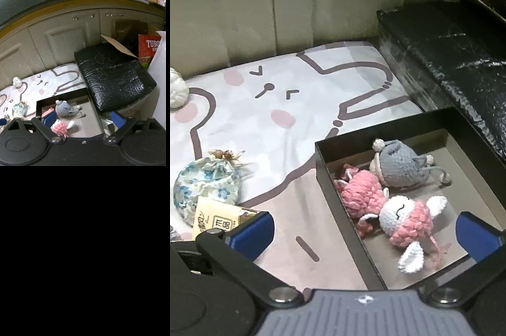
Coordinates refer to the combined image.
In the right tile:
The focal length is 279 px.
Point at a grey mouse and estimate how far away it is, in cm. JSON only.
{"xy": [399, 165], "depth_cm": 32.2}
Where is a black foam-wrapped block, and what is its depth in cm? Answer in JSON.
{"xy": [476, 80], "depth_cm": 40.2}
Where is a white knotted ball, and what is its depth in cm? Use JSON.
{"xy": [172, 93], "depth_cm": 35.9}
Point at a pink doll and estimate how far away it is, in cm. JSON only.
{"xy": [362, 198], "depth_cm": 29.4}
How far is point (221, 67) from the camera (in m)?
0.441
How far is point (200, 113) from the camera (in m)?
0.375
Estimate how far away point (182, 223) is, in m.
0.272
